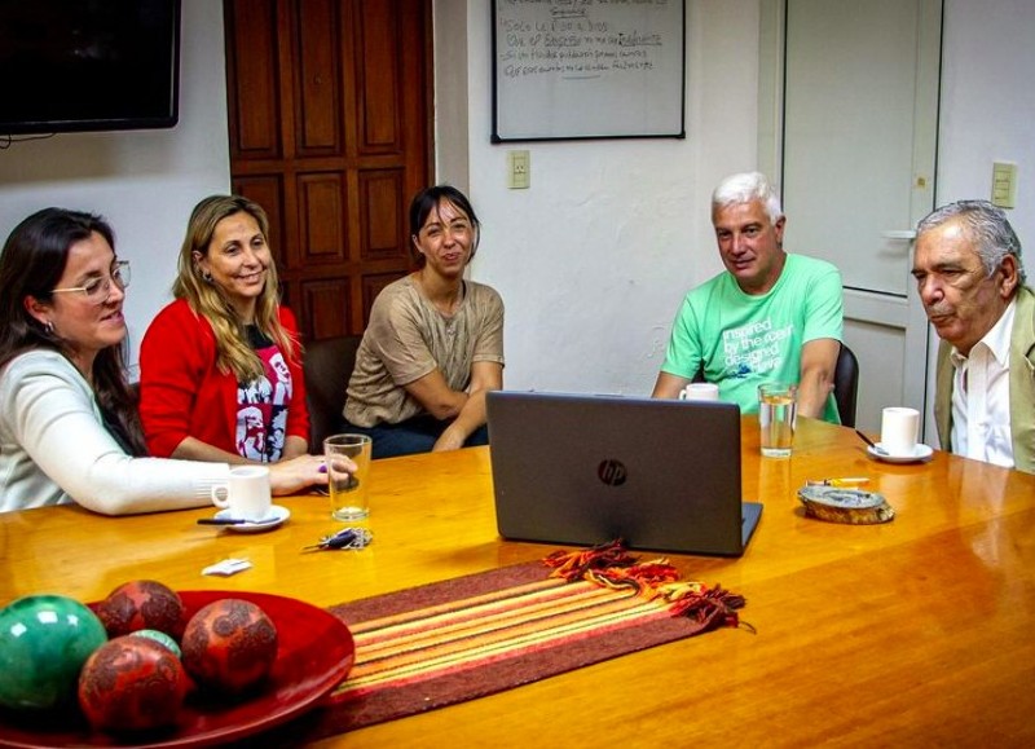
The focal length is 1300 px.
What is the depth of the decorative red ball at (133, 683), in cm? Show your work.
Endpoints: (78, 684), (188, 683)
True span: about 10.7 cm
Span in the image = sqrt((188 - 78)^2 + (684 - 683)^2) = 110 px
Distance = focal length * true span / span in the image = 1300 * 10.7 / 110 = 126.5 cm
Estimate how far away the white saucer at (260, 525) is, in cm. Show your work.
Endpoints: (229, 531), (286, 507)
True span: about 9.7 cm
Span in the image = sqrt((286 - 229)^2 + (531 - 507)^2) = 62 px
Distance = focal length * true span / span in the image = 1300 * 9.7 / 62 = 203.4 cm
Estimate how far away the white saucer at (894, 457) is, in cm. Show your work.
Endpoints: (866, 452), (933, 454)
True span: about 12.4 cm
Span in the image = sqrt((933 - 866)^2 + (454 - 452)^2) = 67 px
Distance = focal length * true span / span in the image = 1300 * 12.4 / 67 = 240.6 cm
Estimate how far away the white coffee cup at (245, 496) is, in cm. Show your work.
Endpoints: (211, 493), (271, 493)
True span: about 9.6 cm
Span in the image = 271 - 211 = 60 px
Distance = focal length * true span / span in the image = 1300 * 9.6 / 60 = 208.0 cm
